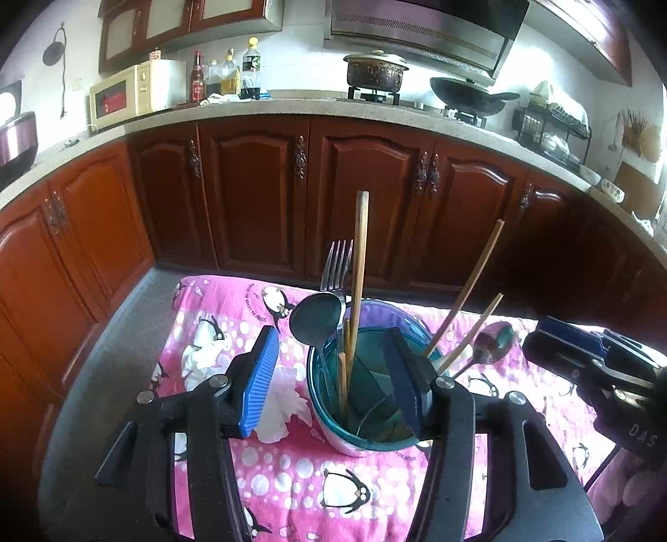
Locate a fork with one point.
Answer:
[338,267]

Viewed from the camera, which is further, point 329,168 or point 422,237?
point 422,237

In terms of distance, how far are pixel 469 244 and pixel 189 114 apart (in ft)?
3.773

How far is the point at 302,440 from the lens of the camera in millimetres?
237

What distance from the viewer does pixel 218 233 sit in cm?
98.6

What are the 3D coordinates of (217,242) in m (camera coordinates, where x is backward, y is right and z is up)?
(-1.016, -0.478, 0.130)

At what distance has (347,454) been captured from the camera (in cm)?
22.2

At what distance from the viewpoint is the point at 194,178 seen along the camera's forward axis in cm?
83.0

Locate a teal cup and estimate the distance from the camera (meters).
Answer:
(359, 421), 0.194 meters

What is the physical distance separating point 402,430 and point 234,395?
0.161m

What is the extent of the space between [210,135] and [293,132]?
0.977ft

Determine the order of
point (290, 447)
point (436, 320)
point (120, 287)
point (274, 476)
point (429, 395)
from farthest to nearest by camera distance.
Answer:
point (120, 287)
point (436, 320)
point (290, 447)
point (274, 476)
point (429, 395)

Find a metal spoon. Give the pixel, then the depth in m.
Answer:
(494, 342), 0.147 m

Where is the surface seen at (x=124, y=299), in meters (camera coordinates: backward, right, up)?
(-0.896, -0.940, -0.120)

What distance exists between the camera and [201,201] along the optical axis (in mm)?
889

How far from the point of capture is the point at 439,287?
1.062m

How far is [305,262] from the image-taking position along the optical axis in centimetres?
104.6

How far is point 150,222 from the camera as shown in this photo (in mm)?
965

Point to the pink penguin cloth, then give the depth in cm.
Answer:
[292, 480], 20.0 cm

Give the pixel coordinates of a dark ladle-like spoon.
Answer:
(315, 319)

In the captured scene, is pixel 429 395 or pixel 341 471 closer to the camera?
pixel 429 395

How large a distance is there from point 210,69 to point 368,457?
138.0 cm
